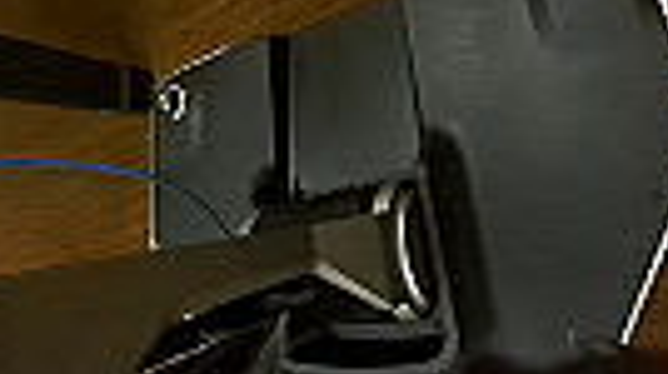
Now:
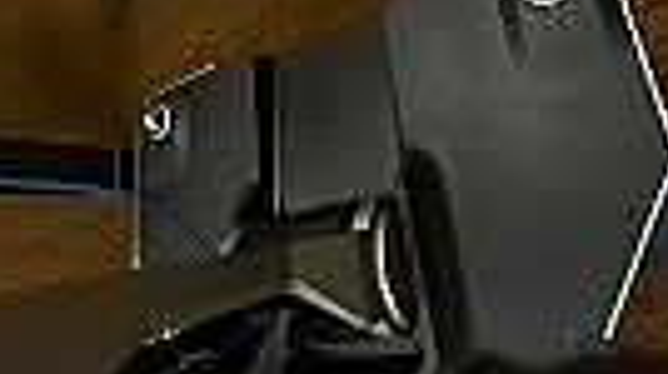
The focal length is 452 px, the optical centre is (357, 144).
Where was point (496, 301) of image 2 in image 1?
[517, 283]
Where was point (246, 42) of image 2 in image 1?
[260, 20]
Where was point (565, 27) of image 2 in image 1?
[593, 3]
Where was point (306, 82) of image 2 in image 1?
[322, 62]
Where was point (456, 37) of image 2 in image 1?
[478, 15]
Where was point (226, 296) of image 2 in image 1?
[253, 273]
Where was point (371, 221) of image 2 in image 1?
[391, 202]
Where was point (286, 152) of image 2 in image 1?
[302, 133]
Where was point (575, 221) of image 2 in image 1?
[600, 203]
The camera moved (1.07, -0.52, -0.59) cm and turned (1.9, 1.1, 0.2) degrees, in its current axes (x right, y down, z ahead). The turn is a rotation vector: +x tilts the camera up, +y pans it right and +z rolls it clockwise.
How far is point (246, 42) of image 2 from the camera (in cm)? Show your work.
Match in image 1: (260, 20)
Lens distortion: small
Corrected for the turn = (260, 20) rotated by (-1.9, -1.1, -0.2) degrees = (251, 36)
Shift in y = 36 - 42 = -6 px, too small to triangulate
Depth by eye ≈ 71.6 cm
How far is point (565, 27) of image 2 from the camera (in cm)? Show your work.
Match in image 1: (593, 3)
Lens distortion: small
Corrected for the turn = (593, 3) rotated by (-1.9, -1.1, -0.2) degrees = (579, 20)
Shift in x = 579 - 565 = 14 px
Pixels from centre = 579 - 357 = 222 px
Depth = (focal length * move right - pixels from centre * move ahead) / shift = (452 * 1.07 - 222 * (-0.59)) / 14 = (483.64 - (-130.98)) / 14 = 614.62 / 14 = 43.9 cm
